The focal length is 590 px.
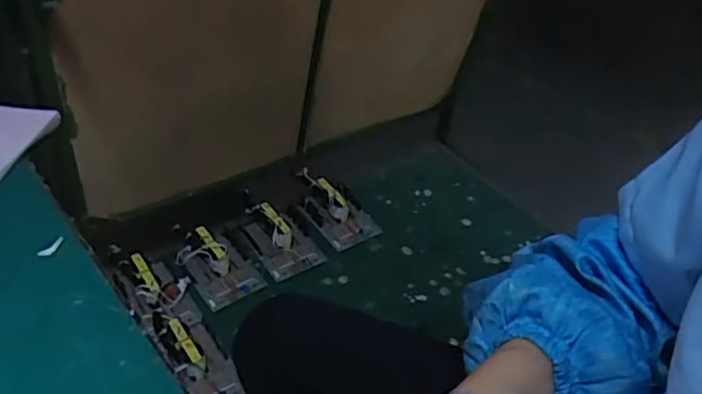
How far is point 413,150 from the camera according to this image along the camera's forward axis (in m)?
1.42

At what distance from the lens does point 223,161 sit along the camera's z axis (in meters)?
1.34

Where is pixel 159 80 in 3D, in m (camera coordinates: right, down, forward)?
(-0.379, -0.231, 1.174)

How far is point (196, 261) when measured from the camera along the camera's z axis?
1.10 m

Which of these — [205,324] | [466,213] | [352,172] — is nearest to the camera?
[205,324]

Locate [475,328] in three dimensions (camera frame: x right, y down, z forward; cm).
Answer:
(7.9, 8.3, 37.4)

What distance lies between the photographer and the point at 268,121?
1.20m

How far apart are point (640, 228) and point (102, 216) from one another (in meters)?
0.87

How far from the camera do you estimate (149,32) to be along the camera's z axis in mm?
1091

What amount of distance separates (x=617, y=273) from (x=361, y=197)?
92.3cm

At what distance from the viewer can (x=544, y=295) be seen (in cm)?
33.1

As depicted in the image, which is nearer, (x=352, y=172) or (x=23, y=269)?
(x=23, y=269)

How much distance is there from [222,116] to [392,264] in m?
0.46

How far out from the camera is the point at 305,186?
4.072ft

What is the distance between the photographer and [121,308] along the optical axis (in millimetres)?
424

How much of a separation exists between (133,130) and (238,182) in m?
0.28

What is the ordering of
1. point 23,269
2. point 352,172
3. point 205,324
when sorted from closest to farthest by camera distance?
point 23,269
point 205,324
point 352,172

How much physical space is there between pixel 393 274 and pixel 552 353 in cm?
81.3

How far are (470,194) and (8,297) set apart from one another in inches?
41.90

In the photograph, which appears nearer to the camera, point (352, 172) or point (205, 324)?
point (205, 324)

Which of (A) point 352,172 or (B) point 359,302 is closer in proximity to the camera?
(B) point 359,302

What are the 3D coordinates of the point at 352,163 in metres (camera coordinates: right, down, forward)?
(0.004, -0.081, 1.415)

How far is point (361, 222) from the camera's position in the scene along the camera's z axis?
1.23 meters
